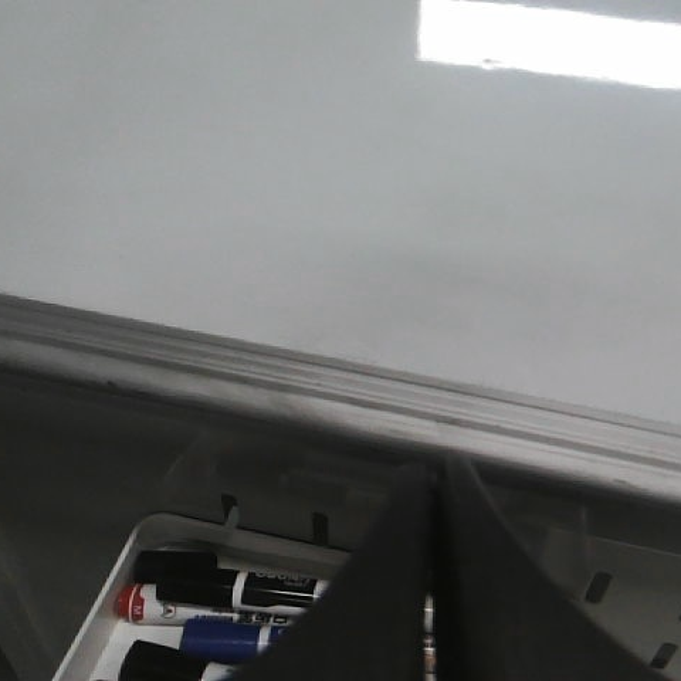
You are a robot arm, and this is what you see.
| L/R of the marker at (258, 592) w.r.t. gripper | Left. |
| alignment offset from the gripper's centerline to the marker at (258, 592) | Left: 6.3 centimetres, down: 10.2 centimetres. |
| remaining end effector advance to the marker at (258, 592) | 9.8 centimetres. |
